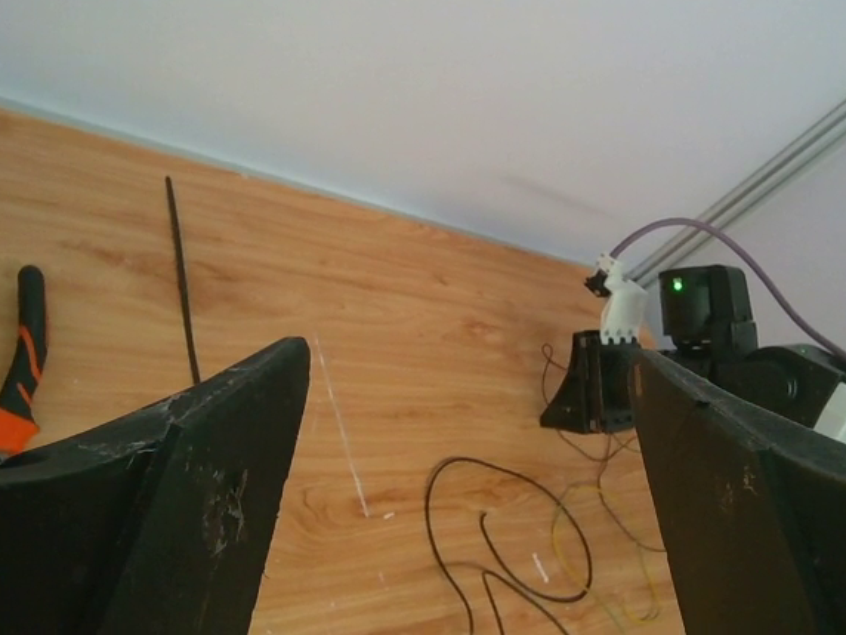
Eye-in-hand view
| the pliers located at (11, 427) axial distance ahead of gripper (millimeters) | 62 |
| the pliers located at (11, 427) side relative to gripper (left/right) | left |
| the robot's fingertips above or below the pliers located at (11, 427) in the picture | above |
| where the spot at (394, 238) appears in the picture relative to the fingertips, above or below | above |
